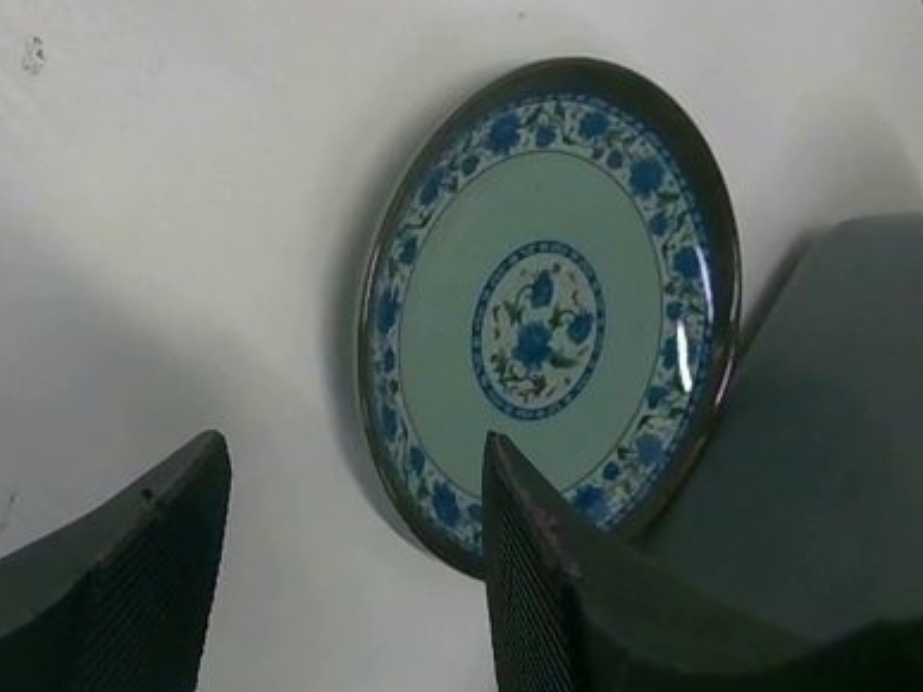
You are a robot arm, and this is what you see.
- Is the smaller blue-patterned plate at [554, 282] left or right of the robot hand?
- right
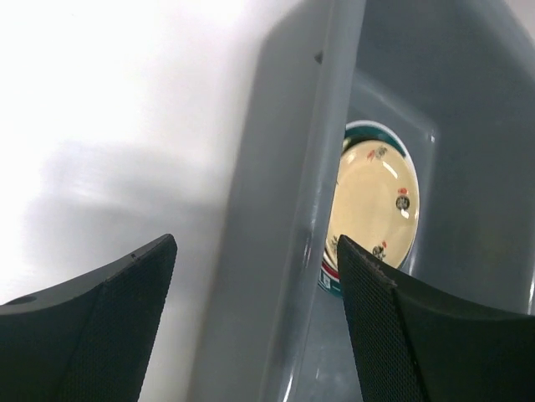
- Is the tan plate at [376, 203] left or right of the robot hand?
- right
